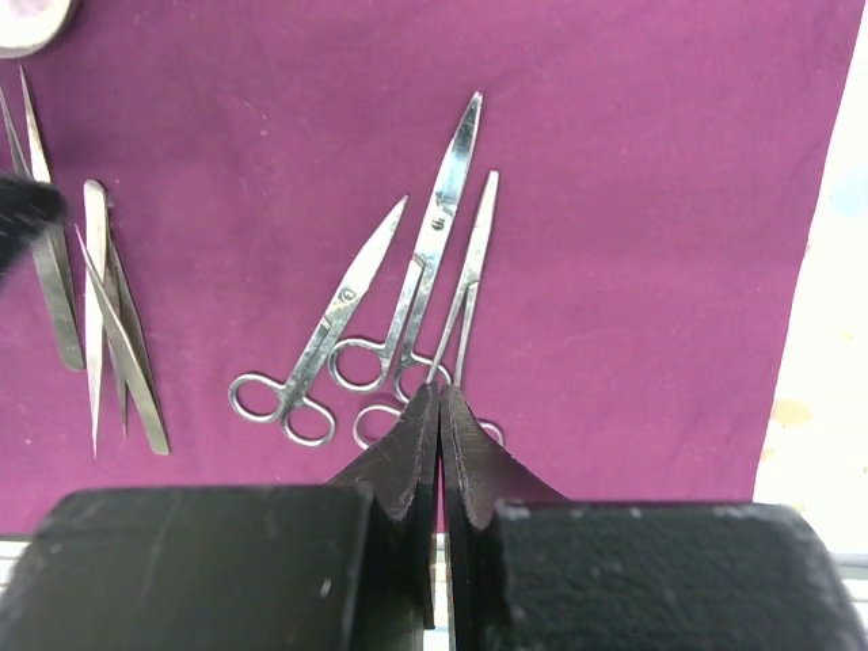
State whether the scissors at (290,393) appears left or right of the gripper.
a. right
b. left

b. left

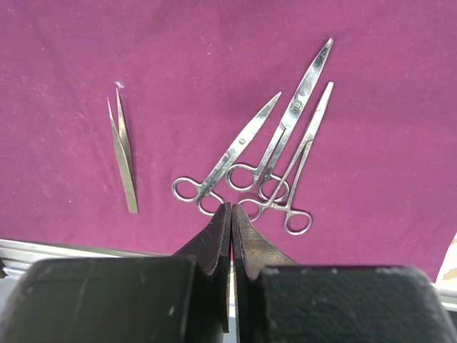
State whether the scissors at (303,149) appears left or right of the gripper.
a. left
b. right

b. right

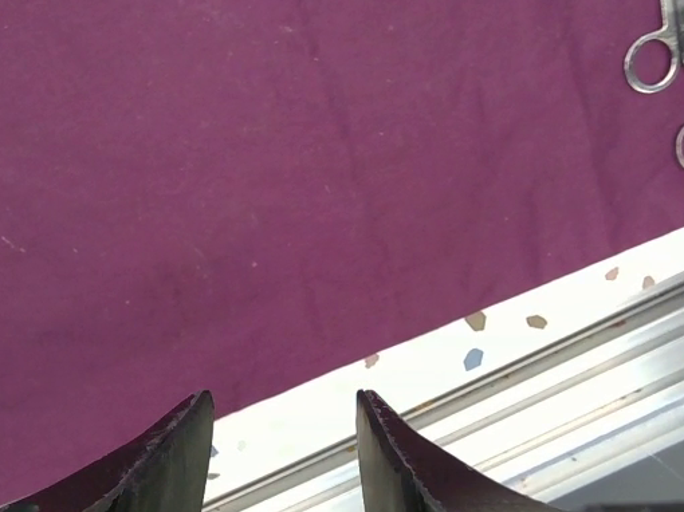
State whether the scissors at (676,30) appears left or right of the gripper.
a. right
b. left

a. right

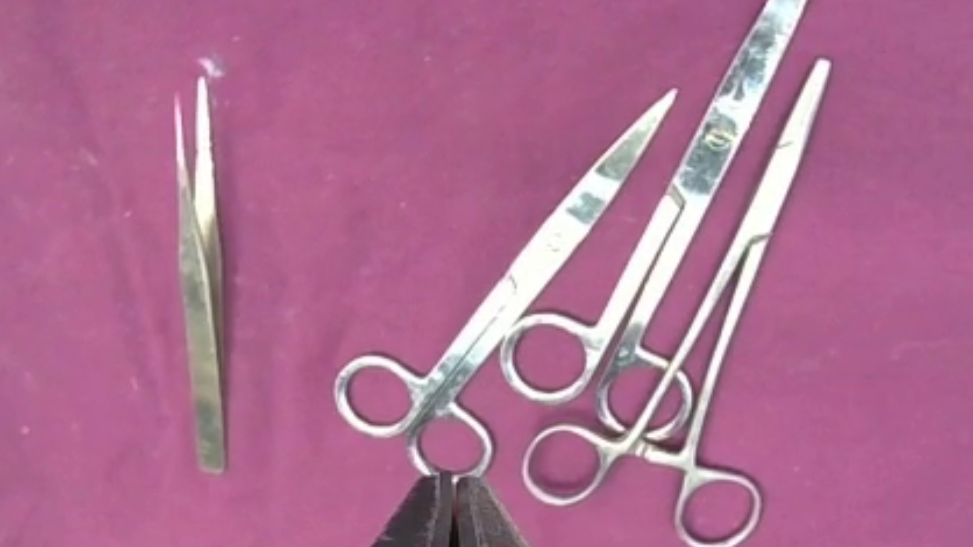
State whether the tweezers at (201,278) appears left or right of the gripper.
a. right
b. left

b. left

